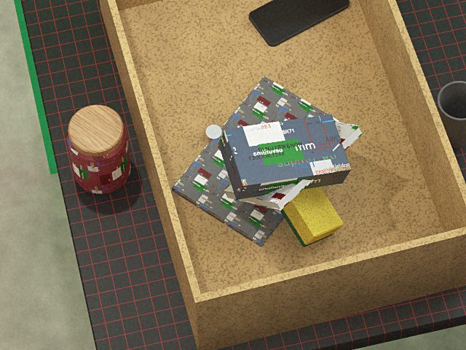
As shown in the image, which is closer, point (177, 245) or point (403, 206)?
point (177, 245)

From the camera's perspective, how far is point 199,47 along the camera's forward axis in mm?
2782

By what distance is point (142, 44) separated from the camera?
278.5 cm

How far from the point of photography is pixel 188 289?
2450 mm

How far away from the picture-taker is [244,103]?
2.720 metres

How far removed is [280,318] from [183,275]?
0.151 metres

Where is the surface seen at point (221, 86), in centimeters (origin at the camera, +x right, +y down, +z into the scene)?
(-1.7, -13.4, 274.7)

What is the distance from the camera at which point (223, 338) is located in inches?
99.07

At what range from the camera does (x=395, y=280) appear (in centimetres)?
250.4

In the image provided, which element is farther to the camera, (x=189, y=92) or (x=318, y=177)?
(x=189, y=92)

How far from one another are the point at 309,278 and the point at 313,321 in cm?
14.8

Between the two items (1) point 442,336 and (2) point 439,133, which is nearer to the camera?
(2) point 439,133

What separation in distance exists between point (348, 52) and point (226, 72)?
0.190 metres

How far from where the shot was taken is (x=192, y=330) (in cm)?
255.4

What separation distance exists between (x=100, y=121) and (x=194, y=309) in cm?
32.9

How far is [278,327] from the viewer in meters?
2.533

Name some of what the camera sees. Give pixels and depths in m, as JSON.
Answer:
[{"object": "box", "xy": [283, 155], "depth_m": 2.530}, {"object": "jar", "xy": [98, 149], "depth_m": 2.558}]

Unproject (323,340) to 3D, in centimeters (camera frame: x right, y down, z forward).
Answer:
(12.7, 23.2, 254.7)
